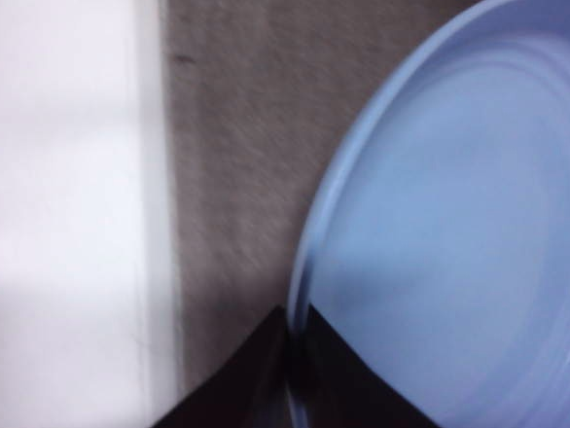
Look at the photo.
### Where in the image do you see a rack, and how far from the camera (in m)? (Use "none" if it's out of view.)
none

